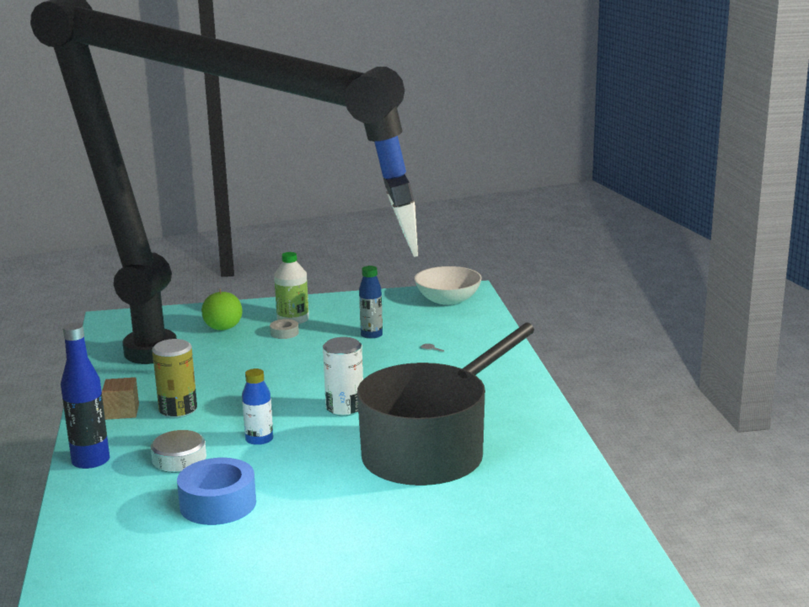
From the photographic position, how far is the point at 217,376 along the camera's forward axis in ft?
7.179

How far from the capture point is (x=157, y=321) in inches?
88.29

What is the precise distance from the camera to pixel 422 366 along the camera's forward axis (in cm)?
195.0

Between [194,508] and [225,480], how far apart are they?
0.093 m

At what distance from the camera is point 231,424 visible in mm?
2010

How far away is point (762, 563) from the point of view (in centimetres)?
278.4

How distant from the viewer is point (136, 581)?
1.595 m

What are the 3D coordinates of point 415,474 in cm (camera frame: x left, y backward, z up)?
(-1.6, -180.4, -25.8)

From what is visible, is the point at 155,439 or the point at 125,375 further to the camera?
the point at 125,375

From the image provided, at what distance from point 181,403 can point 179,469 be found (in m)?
0.193

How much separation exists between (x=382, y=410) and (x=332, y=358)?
0.410ft

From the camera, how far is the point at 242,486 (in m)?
1.727

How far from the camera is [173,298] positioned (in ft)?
14.591

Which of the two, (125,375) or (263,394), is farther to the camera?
(125,375)

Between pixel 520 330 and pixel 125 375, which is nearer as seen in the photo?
pixel 520 330

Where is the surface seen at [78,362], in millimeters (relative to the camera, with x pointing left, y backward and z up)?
(500, -1829, -90)

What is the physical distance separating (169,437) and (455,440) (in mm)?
461
